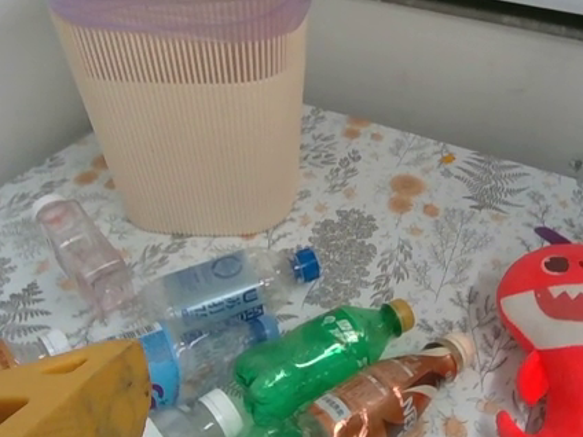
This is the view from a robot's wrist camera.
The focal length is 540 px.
From the camera's view, the hand is located, with respect to the yellowish cap at <403, 309>, on the left.
The vertical direction in the picture that takes the green bottle at <283, 374> to the blue-labelled bottle at <241, 285> is up.
As seen in the photo, from the gripper the green bottle at <283, 374> is off to the left.
direction to move the yellowish cap at <403, 309> to reach the blue-labelled bottle at <241, 285>, left or right: left
